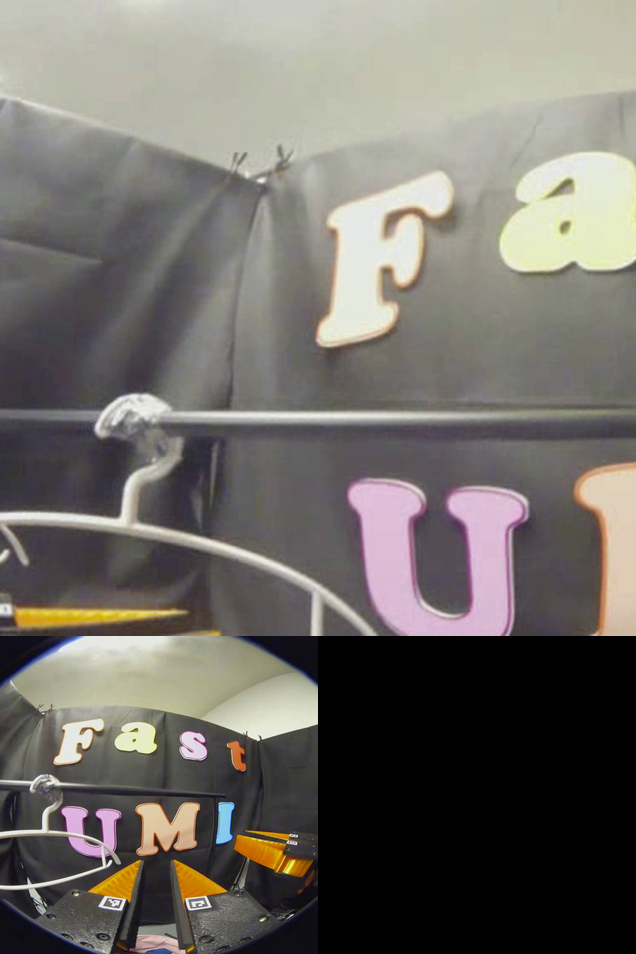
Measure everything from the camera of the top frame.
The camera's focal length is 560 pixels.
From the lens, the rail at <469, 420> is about 11.3 inches away.
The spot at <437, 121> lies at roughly 40.9 inches from the camera.
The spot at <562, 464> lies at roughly 23.5 inches from the camera.
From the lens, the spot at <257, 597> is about 34.3 inches away.
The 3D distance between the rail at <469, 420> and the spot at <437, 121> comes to 36.6 inches.
